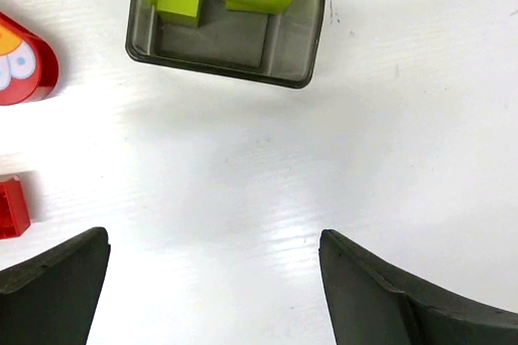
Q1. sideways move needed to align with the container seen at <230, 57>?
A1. 0.6 cm right

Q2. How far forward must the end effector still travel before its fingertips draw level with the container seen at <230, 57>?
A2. 12.2 cm

